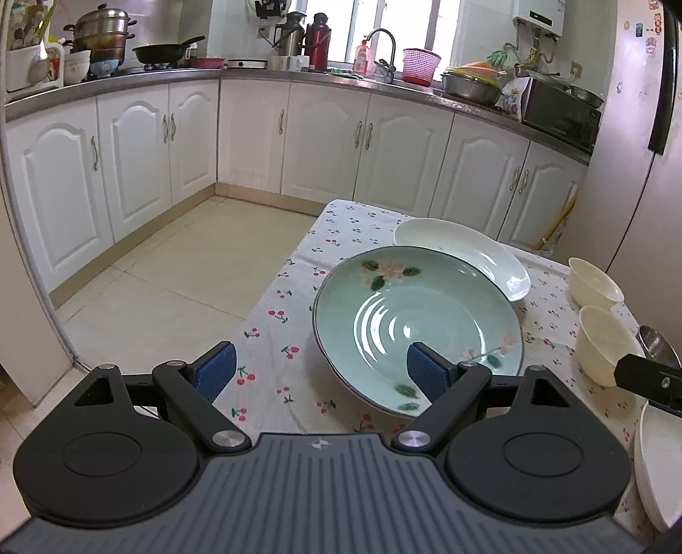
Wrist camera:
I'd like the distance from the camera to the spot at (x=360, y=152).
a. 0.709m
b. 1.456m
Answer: b.
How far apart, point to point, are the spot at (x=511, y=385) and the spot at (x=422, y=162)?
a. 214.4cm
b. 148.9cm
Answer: b.
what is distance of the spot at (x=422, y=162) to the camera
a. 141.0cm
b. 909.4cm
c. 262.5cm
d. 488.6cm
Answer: a.
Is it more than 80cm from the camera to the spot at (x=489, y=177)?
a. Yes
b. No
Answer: a.
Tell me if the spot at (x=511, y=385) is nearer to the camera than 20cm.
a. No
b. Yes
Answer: b.
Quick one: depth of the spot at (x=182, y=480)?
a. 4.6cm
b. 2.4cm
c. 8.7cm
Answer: a.
